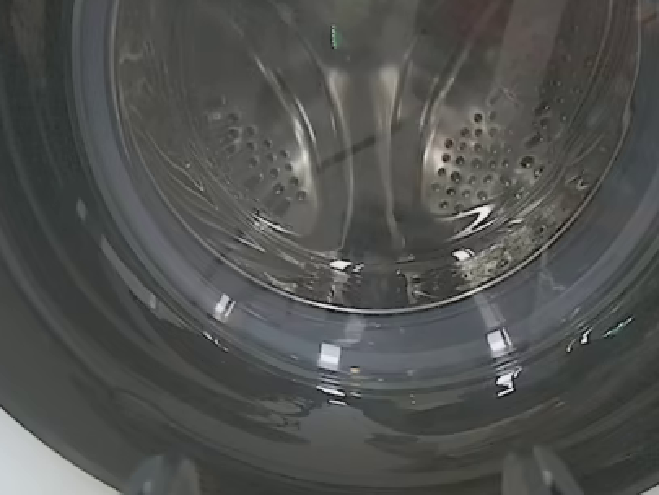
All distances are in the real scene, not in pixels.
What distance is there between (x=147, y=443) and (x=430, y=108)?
23.3 cm

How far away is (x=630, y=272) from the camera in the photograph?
43.0 centimetres

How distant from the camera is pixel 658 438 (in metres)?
0.43

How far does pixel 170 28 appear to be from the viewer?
411 mm

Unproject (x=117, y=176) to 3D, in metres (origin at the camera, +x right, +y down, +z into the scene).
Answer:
(-0.108, -0.034, 0.428)

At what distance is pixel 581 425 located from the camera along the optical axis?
43.3 centimetres

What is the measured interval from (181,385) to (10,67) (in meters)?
0.17

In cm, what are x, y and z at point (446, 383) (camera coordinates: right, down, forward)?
(7.1, 8.2, 46.7)

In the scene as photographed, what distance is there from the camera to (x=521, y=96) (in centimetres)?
41.9

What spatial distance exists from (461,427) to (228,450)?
0.436 ft

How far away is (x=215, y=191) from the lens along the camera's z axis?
0.45 m

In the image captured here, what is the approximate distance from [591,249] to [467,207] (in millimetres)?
75

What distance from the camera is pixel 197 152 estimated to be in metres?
0.44

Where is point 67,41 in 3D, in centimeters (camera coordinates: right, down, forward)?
(-11.9, -9.2, 39.1)

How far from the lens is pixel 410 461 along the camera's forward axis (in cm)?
44.2

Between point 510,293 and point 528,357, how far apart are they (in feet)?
0.13

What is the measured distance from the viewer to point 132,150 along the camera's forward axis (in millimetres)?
427

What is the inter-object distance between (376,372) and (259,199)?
0.402 feet
